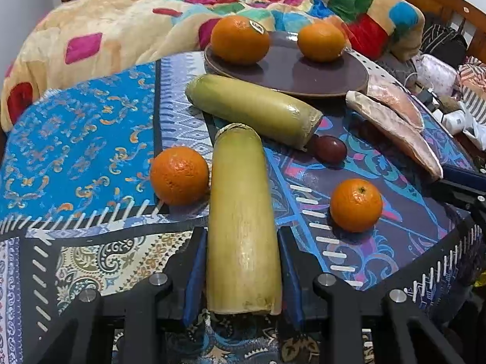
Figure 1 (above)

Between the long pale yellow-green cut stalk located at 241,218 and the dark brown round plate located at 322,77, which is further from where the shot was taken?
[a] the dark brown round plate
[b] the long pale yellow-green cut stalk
a
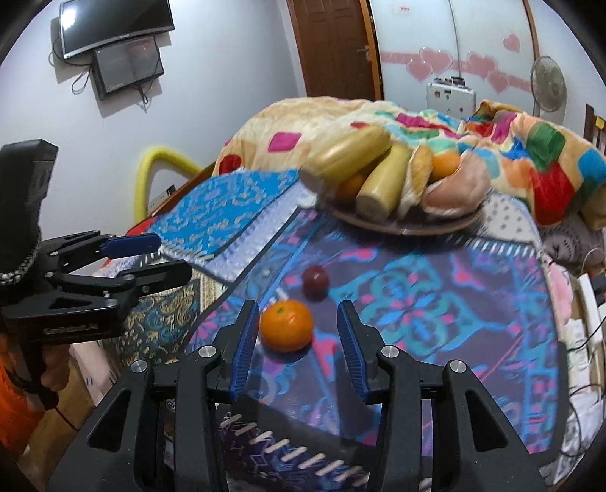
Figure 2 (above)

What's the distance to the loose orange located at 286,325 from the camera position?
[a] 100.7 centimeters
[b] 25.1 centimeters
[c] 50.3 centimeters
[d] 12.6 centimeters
d
